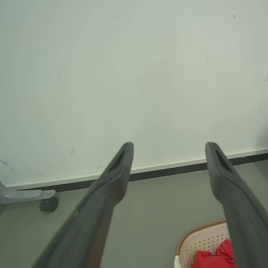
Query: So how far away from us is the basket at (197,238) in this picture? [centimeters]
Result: approx. 41.9cm
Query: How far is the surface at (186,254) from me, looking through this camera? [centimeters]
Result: approx. 40.6cm
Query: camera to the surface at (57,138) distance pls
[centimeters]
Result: approx. 70.8cm
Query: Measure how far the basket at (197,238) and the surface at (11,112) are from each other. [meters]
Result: approx. 0.699m
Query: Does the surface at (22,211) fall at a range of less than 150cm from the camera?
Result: yes
